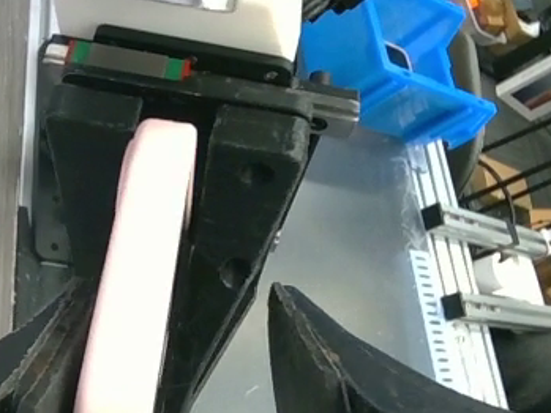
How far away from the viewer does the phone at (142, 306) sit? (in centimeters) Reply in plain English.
The depth is 10.5 centimeters.
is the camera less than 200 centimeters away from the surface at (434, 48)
Yes
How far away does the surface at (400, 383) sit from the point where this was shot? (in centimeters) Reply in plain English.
Roughly 8.5 centimeters from the viewpoint.
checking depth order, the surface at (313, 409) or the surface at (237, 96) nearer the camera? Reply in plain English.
the surface at (313, 409)
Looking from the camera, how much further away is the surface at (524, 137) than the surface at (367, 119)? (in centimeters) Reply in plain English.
Approximately 230.4 centimeters.
